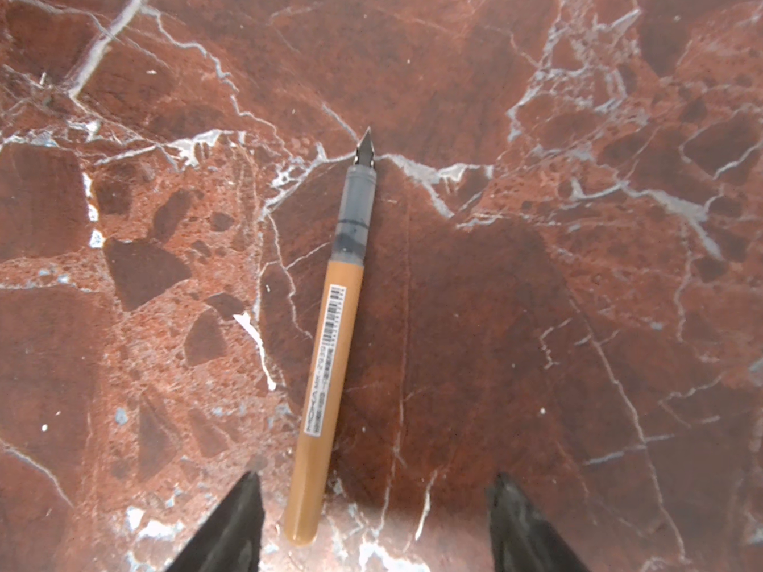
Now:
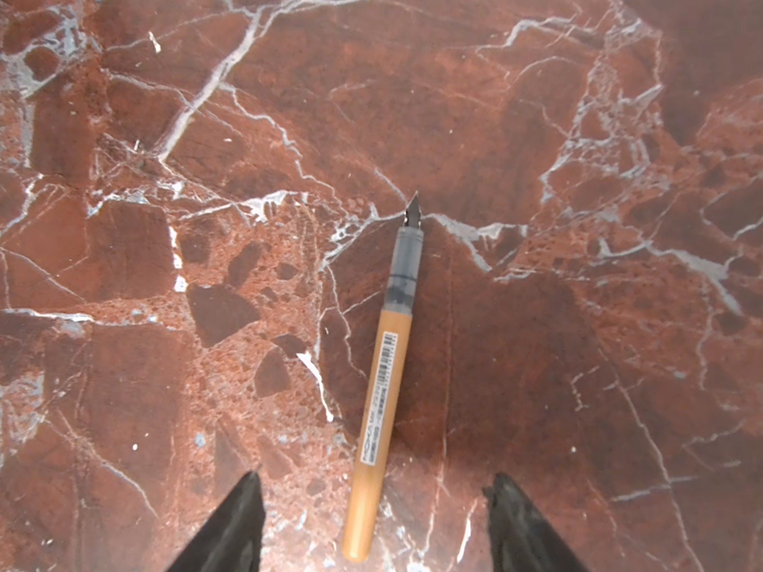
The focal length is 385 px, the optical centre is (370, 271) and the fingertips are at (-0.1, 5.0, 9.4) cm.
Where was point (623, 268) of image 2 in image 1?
[597, 211]
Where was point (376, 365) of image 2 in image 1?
[322, 323]
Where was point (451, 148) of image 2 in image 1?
[408, 79]
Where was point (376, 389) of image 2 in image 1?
[322, 350]
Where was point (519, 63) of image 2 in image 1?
out of view
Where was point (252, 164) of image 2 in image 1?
[180, 99]
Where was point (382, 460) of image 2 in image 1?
[330, 430]
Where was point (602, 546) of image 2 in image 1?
[574, 515]
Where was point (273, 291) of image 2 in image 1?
[205, 245]
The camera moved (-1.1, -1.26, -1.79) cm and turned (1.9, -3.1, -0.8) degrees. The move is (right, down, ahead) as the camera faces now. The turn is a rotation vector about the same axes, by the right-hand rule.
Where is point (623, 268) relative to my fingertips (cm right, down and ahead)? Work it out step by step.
Same point in image 1: (597, 211)
Lens distortion: small
With the camera's turn undone = (597, 211) rotated by (-1.9, 3.1, 0.8) degrees = (626, 226)
Disparity in y = 226 − 268 = -42 px
Pixels from centre = 226 − 271 = -45 px
Depth = (focal length × move down − pixels from centre × move ahead) / disparity = (385 × (-1.26) − (-45) × (-1.79)) / (-42) = (-485.1 − 80.55) / (-42) = -565.65 / (-42) = 13.5 cm
Right of the camera = (x − centre x) × depth / focal length = (623 − 370) × 13.5 / 385 = 8.9 cm
Down from the camera = (y − centre y) × depth / focal length = (268 − 271) × 13.5 / 385 = -0.1 cm
Offset = (right, down, depth) − fingertips = (8.9, -0.1, 13.5) − (-0.1, 5.0, 9.4) = (9.0, -5.1, 4.1) cm
Is that point where the fingertips would close? no
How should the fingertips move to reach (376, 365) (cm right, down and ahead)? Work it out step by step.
Same point in image 1: (322, 323)
Lens distortion: small
With the camera's turn undone = (322, 323) rotated by (-1.9, 3.1, 0.8) degrees = (342, 335)
Disparity in x = 342 − 376 = -34 px
Pixels from centre = 342 − 370 = -28 px
Depth = (focal length × move right − pixels from centre × move ahead) / disparity = (385 × (-1.1) − (-28) × (-1.79)) / (-34) = (-423.5 − 50.12) / (-34) = -473.62 / (-34) = 13.9 cm
Right of the camera ≈ 0.2 cm
Down from the camera ≈ 3.2 cm
Offset = (right, down, depth) − fingertips = (0.2, 3.2, 13.9) − (-0.1, 5.0, 9.4) = (0.3, -1.8, 4.5) cm
Is that point where the fingertips would close? no
